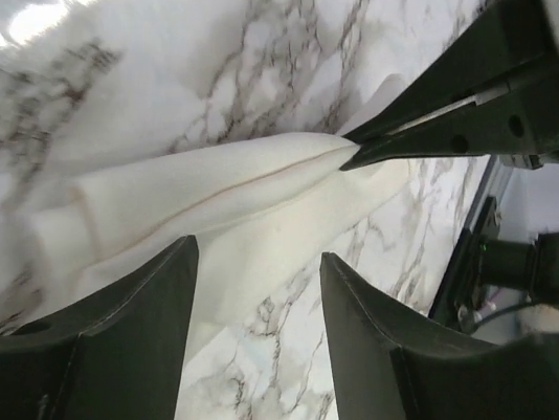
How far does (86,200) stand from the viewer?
0.148 m

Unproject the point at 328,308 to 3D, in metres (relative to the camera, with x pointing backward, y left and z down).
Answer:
(-0.125, -0.015, 0.030)

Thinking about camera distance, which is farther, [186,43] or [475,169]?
[475,169]

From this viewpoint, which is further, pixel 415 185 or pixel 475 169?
pixel 475 169

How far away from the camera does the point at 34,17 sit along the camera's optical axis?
13.6cm

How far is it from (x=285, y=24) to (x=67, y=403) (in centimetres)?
22.2

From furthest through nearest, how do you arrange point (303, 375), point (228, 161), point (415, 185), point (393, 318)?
point (415, 185) → point (303, 375) → point (228, 161) → point (393, 318)

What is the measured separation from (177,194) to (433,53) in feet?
1.102

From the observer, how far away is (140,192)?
0.160 metres

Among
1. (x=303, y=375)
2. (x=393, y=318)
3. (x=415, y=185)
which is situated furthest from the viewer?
(x=415, y=185)

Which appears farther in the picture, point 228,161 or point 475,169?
point 475,169

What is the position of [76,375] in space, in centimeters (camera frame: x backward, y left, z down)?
(-6.3, 3.1, 2.6)

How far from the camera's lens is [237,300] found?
201mm

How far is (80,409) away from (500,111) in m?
0.147

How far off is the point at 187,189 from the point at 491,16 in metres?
0.124

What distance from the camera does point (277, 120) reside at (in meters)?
0.234

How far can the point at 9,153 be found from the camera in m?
0.133

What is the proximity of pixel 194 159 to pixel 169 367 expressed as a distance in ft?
0.279

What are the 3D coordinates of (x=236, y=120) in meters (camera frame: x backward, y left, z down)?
(-0.210, 0.022, -0.046)

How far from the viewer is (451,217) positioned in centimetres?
48.0

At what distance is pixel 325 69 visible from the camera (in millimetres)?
266

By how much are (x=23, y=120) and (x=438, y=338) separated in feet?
0.463

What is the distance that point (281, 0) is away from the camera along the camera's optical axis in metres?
0.229
